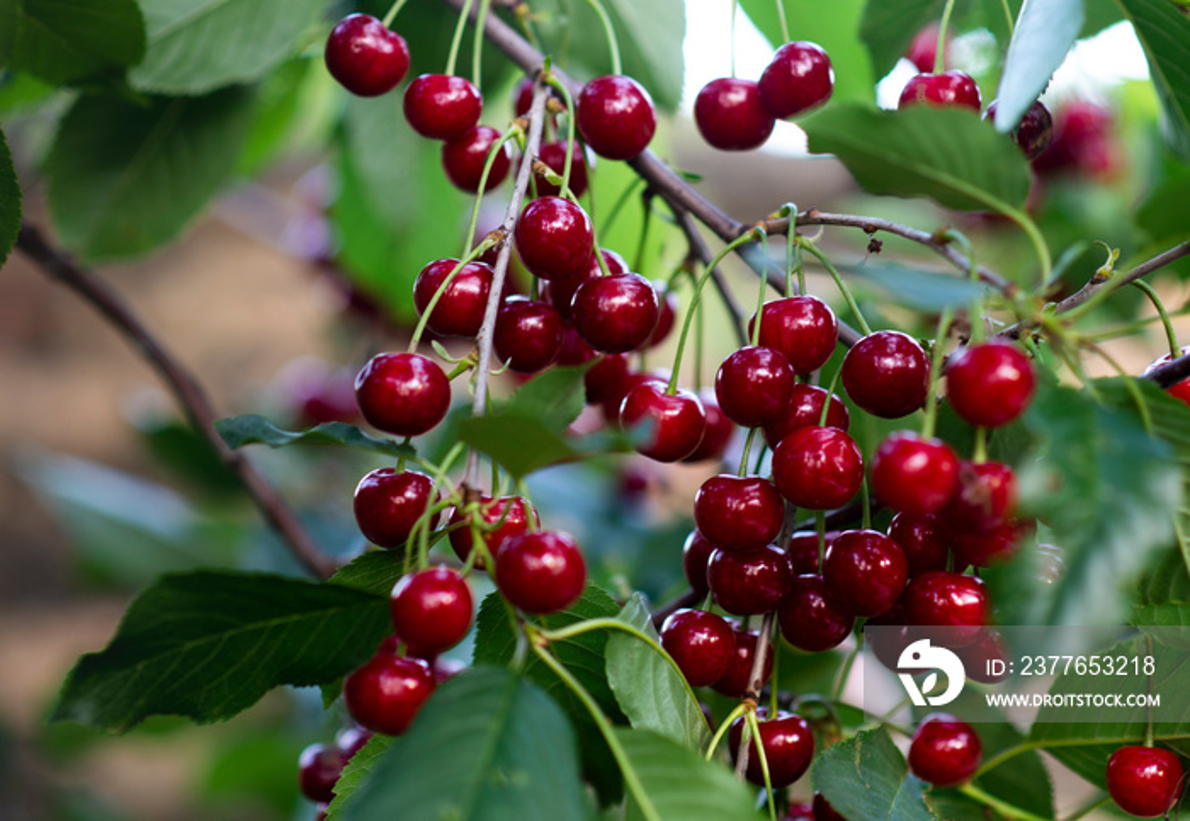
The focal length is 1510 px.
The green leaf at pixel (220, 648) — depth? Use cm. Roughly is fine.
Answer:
Around 31 cm.
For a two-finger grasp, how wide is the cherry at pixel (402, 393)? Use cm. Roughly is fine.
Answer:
Best guess: 2 cm.
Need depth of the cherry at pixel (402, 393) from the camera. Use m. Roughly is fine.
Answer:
About 0.32 m from the camera.
